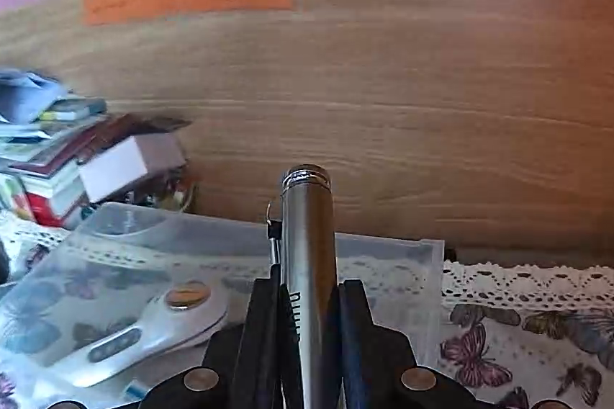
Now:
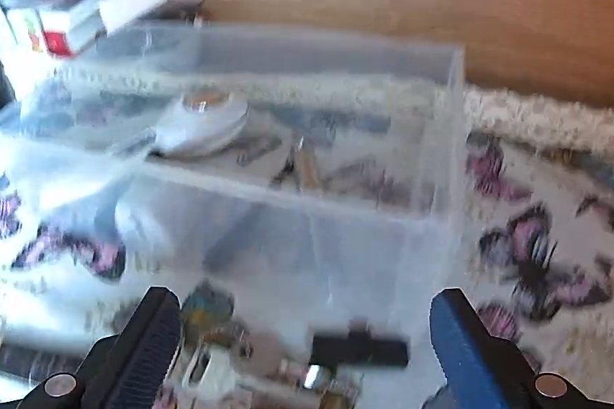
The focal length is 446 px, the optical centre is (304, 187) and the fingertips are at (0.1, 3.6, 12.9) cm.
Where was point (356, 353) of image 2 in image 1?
out of view
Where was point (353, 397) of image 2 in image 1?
out of view
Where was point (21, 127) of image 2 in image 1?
[11, 299]
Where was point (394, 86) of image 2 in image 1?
[378, 266]
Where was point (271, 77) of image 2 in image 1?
[253, 259]
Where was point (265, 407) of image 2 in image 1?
out of view
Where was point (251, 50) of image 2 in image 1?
[232, 233]
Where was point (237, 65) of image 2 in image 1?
[218, 248]
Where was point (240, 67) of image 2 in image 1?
[221, 250]
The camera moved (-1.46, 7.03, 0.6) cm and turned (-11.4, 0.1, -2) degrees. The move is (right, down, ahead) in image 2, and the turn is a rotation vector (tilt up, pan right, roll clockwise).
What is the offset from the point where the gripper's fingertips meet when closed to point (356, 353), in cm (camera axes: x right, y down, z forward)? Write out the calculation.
Same point in image 1: out of view, so can't triangulate
Depth ≈ 18.9 cm
Right of the camera ≈ 2.4 cm
Down from the camera ≈ 7.5 cm
From the fingertips = (right, down, depth) - fingertips = (2.4, 7.5, 18.9) - (0.1, 3.6, 12.9) = (2.3, 3.9, 6.0) cm
Between the fingers? no
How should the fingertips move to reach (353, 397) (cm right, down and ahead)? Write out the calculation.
Same point in image 1: out of view, so can't triangulate
Depth ≈ 17.4 cm
Right of the camera ≈ 2.1 cm
Down from the camera ≈ 8.9 cm
From the fingertips = (right, down, depth) - fingertips = (2.1, 8.9, 17.4) - (0.1, 3.6, 12.9) = (2.0, 5.3, 4.5) cm
Between the fingers? no
